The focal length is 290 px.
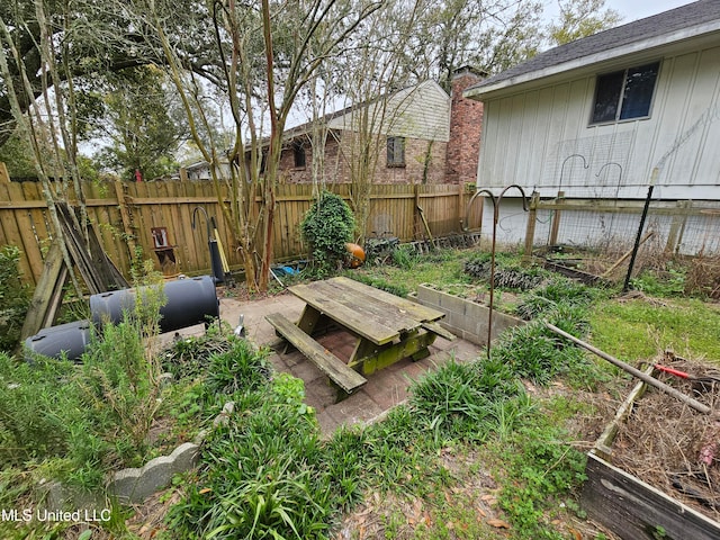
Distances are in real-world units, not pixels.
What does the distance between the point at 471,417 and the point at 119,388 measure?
2144mm

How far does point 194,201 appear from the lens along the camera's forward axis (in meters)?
5.25

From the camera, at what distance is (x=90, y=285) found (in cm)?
314

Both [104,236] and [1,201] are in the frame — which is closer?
[1,201]

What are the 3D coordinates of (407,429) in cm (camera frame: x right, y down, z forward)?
(33, 110, 198)

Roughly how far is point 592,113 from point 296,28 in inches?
237

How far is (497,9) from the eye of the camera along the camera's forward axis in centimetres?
589

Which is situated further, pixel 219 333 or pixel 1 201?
pixel 1 201

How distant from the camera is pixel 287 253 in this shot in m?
6.52

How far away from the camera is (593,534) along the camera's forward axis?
134cm

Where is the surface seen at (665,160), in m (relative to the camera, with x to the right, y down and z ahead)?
(5.56, -2.00, 5.23)

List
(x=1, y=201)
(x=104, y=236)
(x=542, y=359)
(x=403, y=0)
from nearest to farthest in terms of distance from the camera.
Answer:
(x=542, y=359) < (x=1, y=201) < (x=104, y=236) < (x=403, y=0)

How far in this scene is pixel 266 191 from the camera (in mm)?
4633

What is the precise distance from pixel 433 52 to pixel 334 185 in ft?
16.2

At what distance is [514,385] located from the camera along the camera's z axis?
91.6 inches

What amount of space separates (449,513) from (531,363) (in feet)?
5.36

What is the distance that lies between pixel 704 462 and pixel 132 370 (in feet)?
9.49

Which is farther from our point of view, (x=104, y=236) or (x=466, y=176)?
(x=466, y=176)

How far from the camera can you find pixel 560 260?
5410 mm

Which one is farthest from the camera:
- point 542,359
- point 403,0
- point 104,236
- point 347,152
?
point 347,152

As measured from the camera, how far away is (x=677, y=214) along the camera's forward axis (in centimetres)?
453

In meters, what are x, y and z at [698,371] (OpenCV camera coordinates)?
(2.22, 0.67, 1.89)

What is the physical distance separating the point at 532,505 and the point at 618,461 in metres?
0.48
